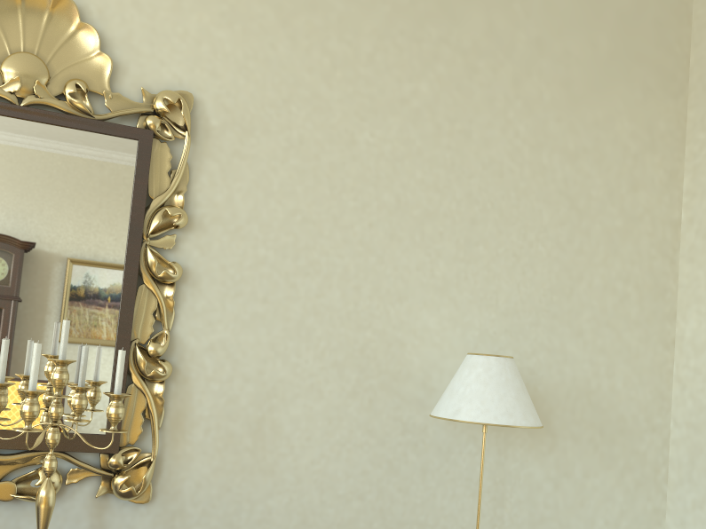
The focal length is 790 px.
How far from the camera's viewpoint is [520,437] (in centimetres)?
311

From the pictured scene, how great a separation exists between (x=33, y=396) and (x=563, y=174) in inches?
88.4

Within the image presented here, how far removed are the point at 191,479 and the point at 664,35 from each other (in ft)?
9.05

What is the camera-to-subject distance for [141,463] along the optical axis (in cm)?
249

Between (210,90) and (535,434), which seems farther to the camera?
(535,434)

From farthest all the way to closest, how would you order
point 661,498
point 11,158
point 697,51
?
point 697,51, point 661,498, point 11,158

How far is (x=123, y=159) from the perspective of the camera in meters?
2.52

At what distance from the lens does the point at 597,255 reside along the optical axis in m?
3.33

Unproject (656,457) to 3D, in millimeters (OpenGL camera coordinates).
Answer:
(1292, -823, -3378)

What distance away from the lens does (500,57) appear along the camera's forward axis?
3.21 meters

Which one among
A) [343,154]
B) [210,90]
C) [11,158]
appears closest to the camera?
[11,158]

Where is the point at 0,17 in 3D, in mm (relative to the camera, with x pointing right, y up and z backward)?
(-1099, 770, -2443)

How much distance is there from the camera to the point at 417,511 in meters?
2.91

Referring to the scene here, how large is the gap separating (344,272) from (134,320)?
77cm

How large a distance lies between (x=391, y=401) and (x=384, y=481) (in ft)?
0.96

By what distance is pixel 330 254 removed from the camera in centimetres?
284

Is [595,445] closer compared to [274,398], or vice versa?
[274,398]

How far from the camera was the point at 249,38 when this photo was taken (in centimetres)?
278

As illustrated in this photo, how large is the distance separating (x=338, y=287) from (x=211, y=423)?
66 cm

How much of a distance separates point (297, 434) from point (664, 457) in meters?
1.68

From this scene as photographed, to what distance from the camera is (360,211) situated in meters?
2.91

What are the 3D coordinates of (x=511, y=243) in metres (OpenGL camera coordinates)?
(0.63, 0.08, -3.16)

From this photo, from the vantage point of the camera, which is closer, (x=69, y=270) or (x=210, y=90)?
(x=69, y=270)
